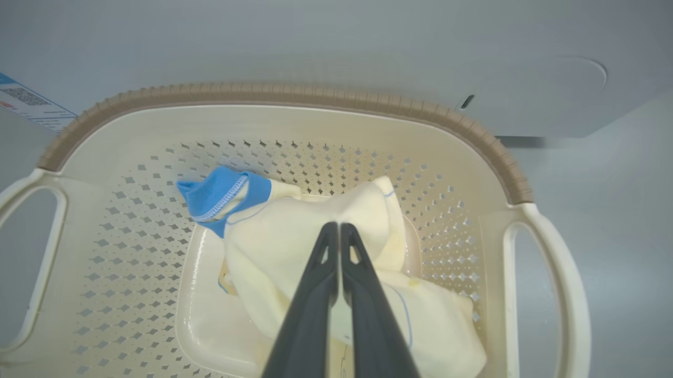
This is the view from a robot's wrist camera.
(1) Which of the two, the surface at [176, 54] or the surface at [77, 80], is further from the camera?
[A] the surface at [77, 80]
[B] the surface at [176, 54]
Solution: A
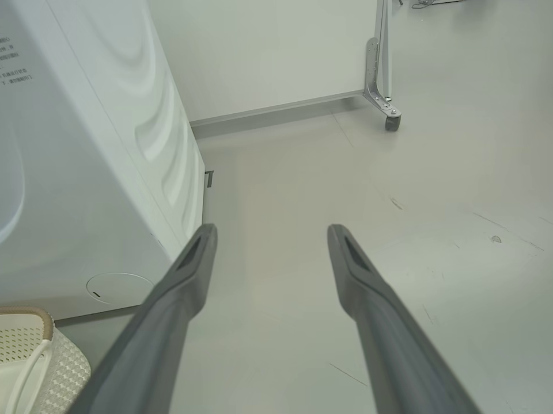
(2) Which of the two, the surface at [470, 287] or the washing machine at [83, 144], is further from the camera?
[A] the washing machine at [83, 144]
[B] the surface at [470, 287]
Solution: B
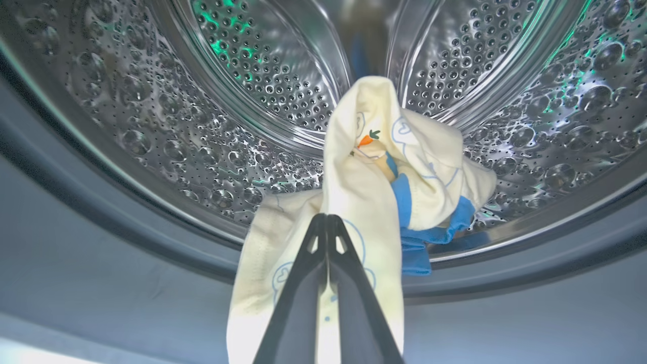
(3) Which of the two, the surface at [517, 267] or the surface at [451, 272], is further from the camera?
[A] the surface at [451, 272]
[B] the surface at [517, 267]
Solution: A
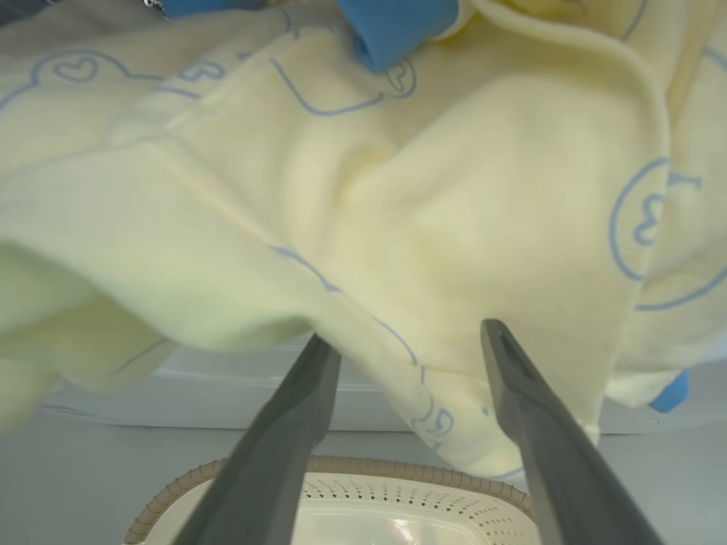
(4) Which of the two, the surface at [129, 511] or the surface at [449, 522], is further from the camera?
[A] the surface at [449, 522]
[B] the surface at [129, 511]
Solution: B
